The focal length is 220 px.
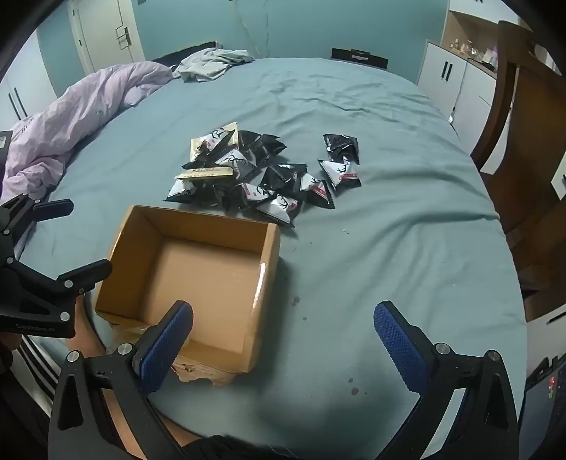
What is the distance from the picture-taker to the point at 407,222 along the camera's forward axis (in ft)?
0.900

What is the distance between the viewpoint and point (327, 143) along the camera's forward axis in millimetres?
338

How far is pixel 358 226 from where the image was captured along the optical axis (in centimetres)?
27.6

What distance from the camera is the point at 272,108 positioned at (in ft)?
1.386

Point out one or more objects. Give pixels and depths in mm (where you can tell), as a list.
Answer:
- grey garment (212, 63): 590 mm
- wooden chair (523, 141)
- lilac duvet (70, 116)
- open cardboard box (191, 279): 249 mm

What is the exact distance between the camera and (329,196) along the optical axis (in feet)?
0.963

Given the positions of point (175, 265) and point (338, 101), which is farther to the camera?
point (338, 101)

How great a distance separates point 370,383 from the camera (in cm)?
18.5

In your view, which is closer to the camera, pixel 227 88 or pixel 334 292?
pixel 334 292

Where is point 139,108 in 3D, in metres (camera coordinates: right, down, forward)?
(-0.492, -0.448, 0.523)

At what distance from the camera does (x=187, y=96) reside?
20.31 inches

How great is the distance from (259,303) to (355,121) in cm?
42.1

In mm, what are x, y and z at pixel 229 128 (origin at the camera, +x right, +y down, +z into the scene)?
(-94, -194, 337)

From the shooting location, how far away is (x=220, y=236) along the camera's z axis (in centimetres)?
24.3

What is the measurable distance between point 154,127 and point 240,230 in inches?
17.53

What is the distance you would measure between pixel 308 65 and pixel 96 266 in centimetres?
88.4

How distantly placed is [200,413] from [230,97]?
25.54 inches

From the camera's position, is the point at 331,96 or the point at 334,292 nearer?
the point at 334,292
